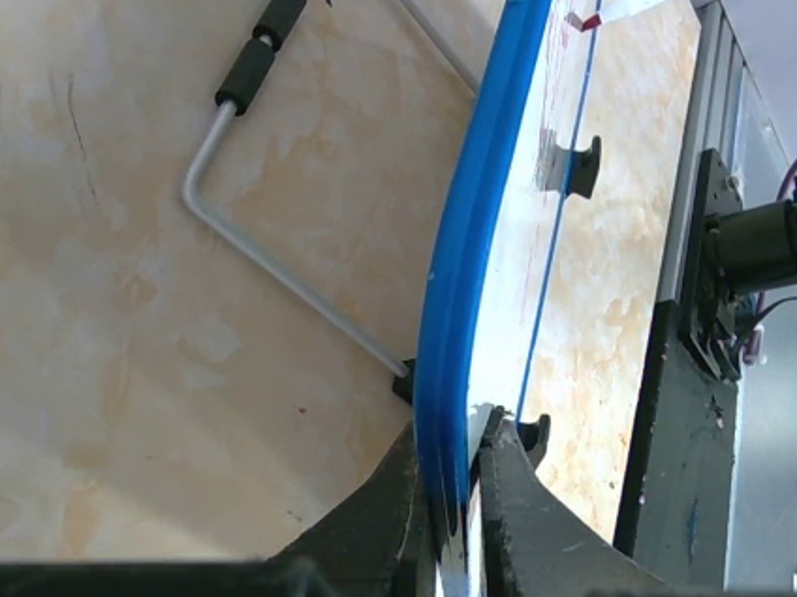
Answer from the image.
### Quick one: fingertip distance to the board at pixel <531, 57>?
a) 16 mm
b) 28 mm
c) 47 mm
d) 81 mm
d

